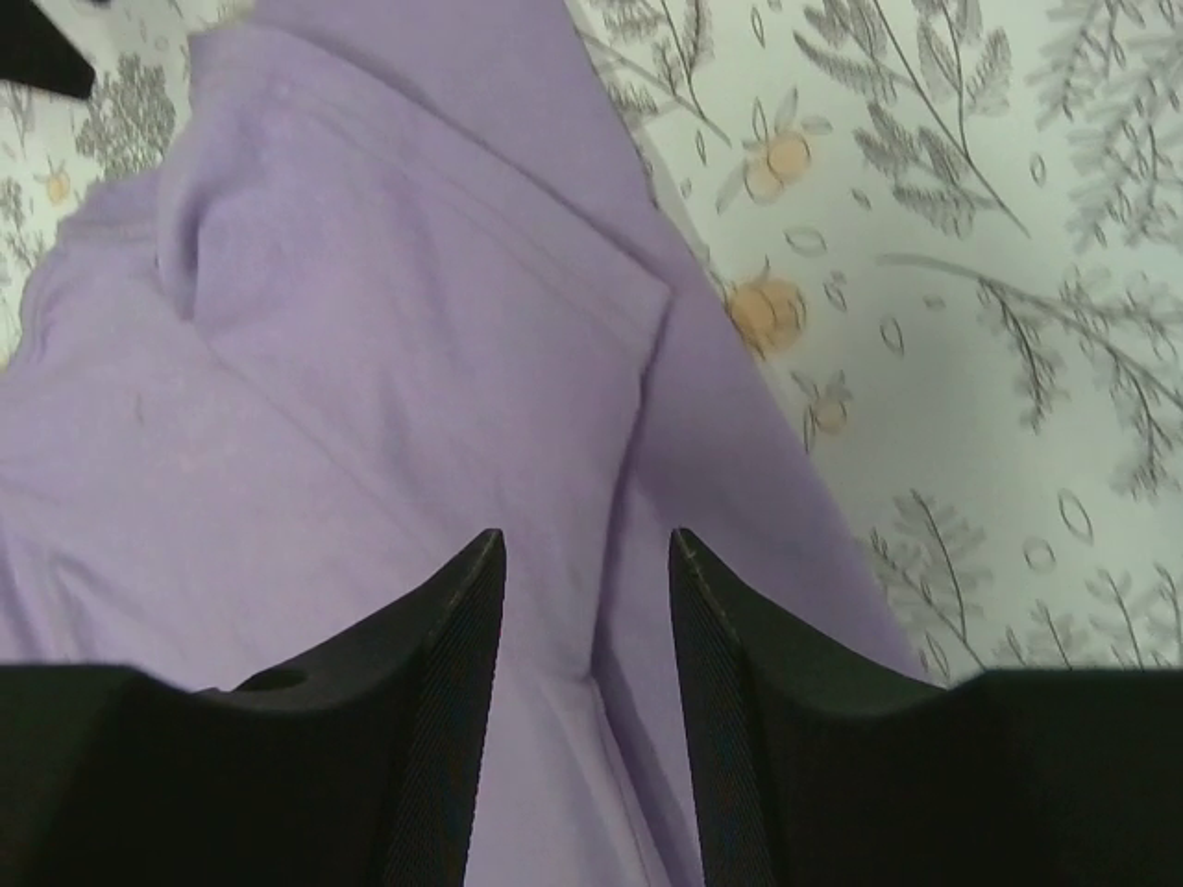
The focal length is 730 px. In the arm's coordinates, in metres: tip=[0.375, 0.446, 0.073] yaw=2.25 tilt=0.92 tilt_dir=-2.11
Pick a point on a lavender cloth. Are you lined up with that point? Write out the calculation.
Lavender cloth: at (396, 315)
Where the gripper would land, going straight down: (665, 518)
Offset right in the picture ≈ -0.082 m
Offset up in the picture ≈ 0.058 m
Picture right, in the arm's axes = (cos(yaw), sin(yaw)) = (cos(2.25), sin(2.25)) = (-0.628, 0.778)
Picture up, in the arm's axes = (-sin(yaw), cos(yaw)) = (-0.778, -0.628)
Move = offset right · picture right + offset up · picture up = -0.082 · (-0.628, 0.778) + 0.058 · (-0.778, -0.628) = (0.006, -0.100) m
Target = tip + move = (0.375, 0.446) + (0.006, -0.100) = (0.381, 0.346) m
Length of the move = √(0.006² + (-0.100)²) = 0.100 m
Lined up (within 0.02 m)? 0.100 ≥ 0.02, so no
